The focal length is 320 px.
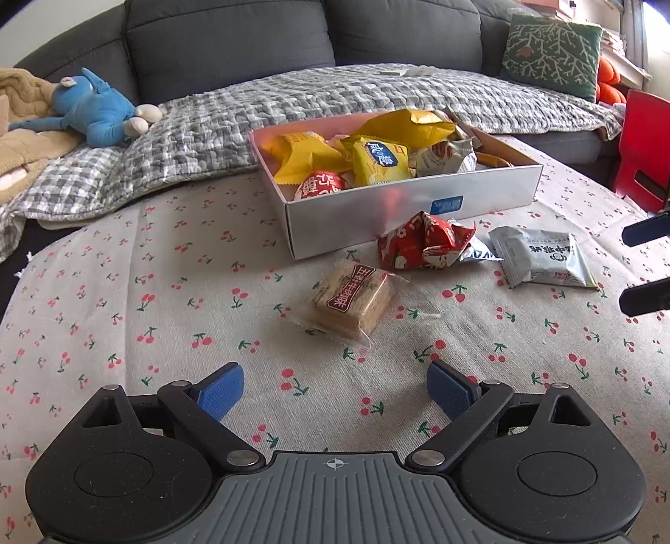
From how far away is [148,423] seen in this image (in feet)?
0.244

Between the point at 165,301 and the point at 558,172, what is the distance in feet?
1.585

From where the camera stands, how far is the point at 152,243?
0.265 metres

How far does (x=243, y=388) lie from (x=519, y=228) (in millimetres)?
222

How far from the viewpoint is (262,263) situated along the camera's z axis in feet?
0.765

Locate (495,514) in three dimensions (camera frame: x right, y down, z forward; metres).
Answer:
(0.028, 0.042, 0.037)

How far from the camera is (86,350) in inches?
6.84

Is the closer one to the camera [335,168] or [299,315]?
[299,315]

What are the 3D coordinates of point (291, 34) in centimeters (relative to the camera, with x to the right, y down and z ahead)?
(-11.9, -66.0, 69.3)

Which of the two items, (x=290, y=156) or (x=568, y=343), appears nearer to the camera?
(x=568, y=343)

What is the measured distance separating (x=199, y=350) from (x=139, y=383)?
45 mm

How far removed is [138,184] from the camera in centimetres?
32.0

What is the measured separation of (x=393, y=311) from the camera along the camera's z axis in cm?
18.5

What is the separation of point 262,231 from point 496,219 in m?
0.205

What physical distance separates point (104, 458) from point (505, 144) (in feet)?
1.250

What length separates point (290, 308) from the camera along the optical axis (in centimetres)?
19.9

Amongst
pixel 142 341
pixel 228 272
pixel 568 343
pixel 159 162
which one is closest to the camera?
pixel 568 343

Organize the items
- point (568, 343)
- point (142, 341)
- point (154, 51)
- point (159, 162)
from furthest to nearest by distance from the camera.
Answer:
point (154, 51)
point (159, 162)
point (142, 341)
point (568, 343)

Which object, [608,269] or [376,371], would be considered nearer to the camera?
[376,371]

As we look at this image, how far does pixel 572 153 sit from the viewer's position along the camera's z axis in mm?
565

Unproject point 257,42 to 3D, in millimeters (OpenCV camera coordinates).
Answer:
(-206, -617, 664)

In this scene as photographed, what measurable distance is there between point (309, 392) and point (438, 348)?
0.072 meters

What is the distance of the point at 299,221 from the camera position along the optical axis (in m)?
0.202
